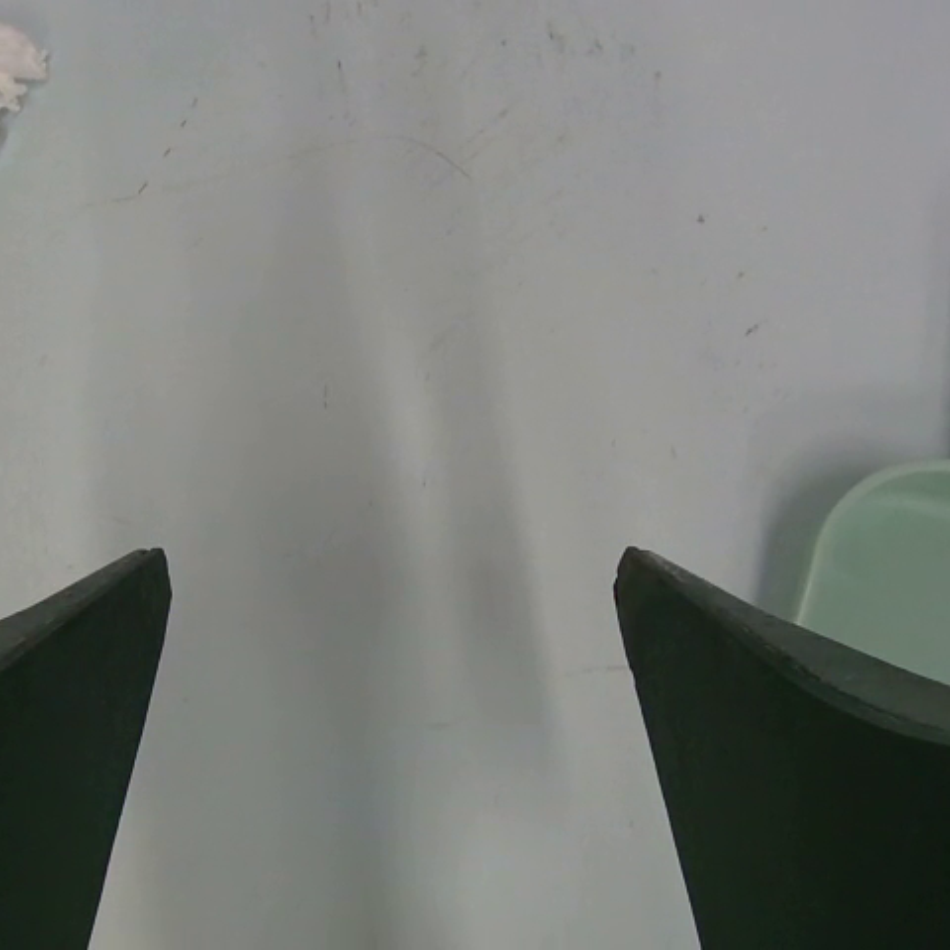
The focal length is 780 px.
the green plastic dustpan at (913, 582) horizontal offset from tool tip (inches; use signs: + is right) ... +6.8
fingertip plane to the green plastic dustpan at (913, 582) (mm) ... 53
